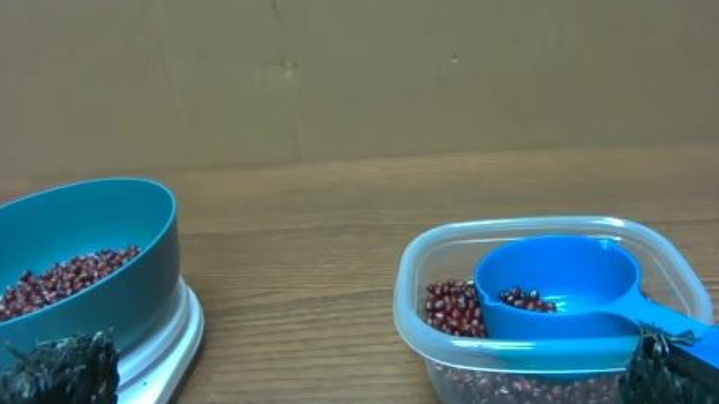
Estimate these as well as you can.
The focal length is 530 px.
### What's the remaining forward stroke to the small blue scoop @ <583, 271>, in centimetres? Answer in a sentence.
Ignoring sideways offset, the small blue scoop @ <583, 271> is ahead of the fingertips along the tool axis by 19.5 cm.

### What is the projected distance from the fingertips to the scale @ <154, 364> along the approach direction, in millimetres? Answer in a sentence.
Moving straight along its axis, the tool tip reaches the level of the scale @ <154, 364> after 175 mm.

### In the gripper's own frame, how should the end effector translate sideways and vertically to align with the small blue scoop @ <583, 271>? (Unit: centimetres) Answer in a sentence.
It's 12.6 cm right and 11.9 cm down in the gripper's frame.

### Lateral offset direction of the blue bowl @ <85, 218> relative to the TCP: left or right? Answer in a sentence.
The side of the gripper that the blue bowl @ <85, 218> is on is the left.

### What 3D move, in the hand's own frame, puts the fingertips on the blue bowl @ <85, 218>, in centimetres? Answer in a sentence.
It's 22.6 cm left, 13.1 cm down and 27.9 cm forward in the gripper's frame.

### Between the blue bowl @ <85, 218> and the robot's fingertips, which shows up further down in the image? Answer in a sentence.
The robot's fingertips are further down in the image.

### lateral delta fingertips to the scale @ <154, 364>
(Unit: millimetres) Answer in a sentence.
The lateral shift required before the jaws line up with the scale @ <154, 364> is 139 mm left.

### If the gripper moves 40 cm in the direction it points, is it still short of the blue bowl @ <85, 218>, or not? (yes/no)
no

